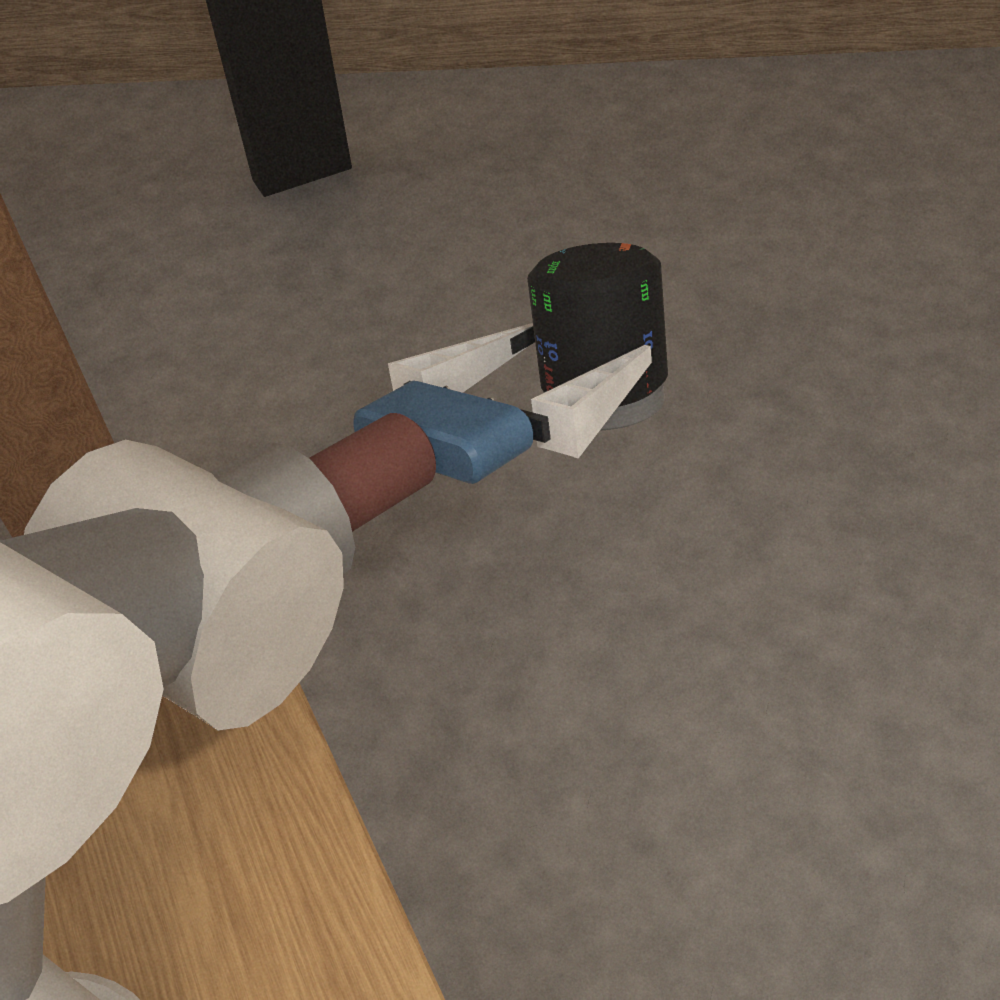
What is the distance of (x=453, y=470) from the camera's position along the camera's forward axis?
23.12 inches

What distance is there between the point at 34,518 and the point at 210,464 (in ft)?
4.945

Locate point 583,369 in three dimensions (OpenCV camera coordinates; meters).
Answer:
(0.050, -0.078, 0.675)

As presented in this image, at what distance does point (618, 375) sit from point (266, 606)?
25.0 cm

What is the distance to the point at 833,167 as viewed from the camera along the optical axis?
2.446 metres

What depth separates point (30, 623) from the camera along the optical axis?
1.016 feet

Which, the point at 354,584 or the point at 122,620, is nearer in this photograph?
the point at 122,620

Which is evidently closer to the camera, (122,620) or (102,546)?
(122,620)

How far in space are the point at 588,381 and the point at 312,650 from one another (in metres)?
0.219

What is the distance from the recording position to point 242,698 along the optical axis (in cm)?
49.5

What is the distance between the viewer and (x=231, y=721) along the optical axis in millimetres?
494

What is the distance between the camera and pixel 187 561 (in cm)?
45.2

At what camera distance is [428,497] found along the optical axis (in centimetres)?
188.4

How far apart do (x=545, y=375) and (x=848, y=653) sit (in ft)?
3.575

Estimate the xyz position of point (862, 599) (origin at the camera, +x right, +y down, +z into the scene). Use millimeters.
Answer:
(544, 149, 1693)

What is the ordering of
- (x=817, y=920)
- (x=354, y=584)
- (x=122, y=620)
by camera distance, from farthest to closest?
1. (x=354, y=584)
2. (x=817, y=920)
3. (x=122, y=620)

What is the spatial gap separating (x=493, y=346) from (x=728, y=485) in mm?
1226

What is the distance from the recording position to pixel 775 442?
1.917 meters

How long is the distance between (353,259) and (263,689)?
6.328 ft

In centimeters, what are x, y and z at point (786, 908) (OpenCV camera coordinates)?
(35.4, 50.5, 139.5)

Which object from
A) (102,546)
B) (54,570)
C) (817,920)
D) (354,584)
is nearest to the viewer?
(54,570)

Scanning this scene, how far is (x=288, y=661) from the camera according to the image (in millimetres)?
516
